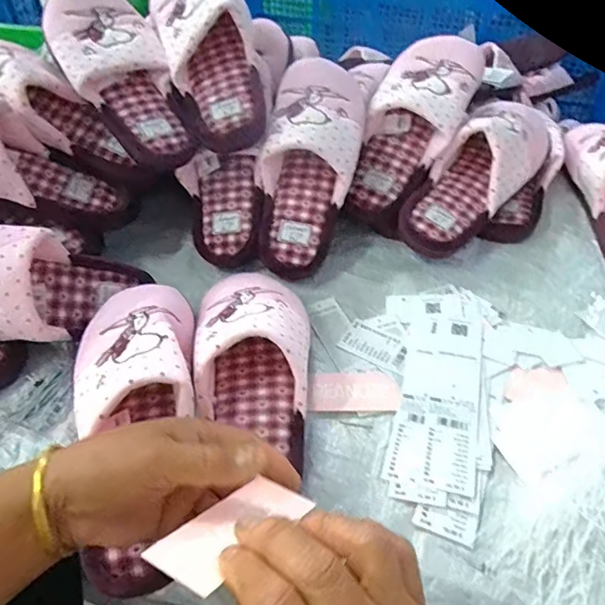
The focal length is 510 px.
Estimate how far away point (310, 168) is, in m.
0.533
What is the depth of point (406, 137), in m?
0.576
